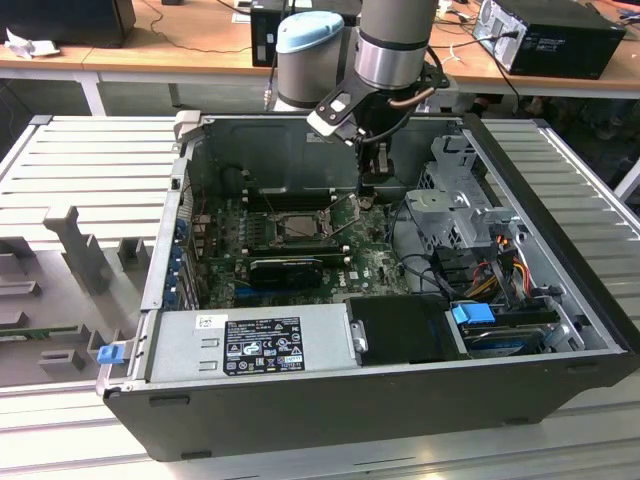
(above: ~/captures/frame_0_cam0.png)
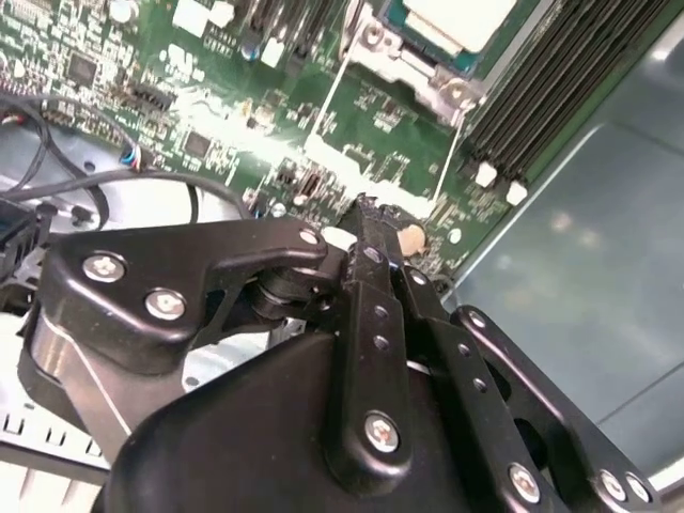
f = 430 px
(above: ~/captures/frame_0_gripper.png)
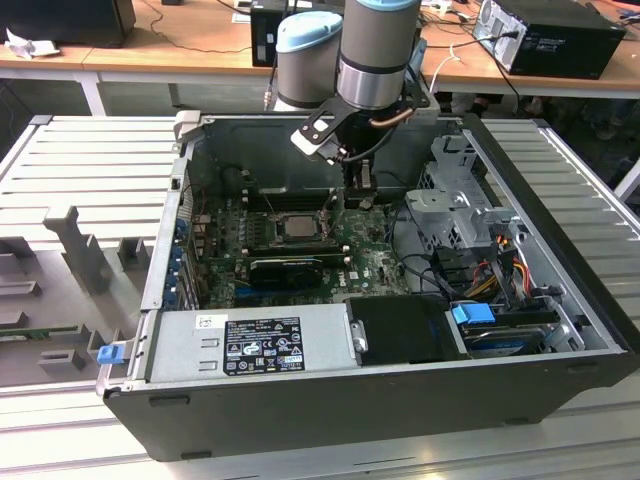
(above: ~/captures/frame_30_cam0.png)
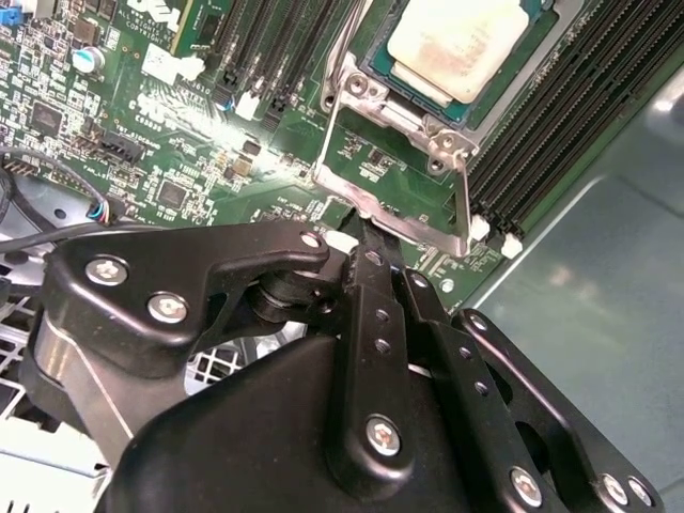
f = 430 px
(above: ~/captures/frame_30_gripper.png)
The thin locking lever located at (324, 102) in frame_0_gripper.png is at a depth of 20.2 cm.
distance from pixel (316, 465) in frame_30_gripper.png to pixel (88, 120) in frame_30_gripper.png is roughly 17.9 cm
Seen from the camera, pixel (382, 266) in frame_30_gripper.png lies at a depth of 12.6 cm.
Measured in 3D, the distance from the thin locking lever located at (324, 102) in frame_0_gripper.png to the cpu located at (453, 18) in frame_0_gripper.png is 6.6 cm.
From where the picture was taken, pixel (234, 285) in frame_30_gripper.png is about 9.5 cm away.
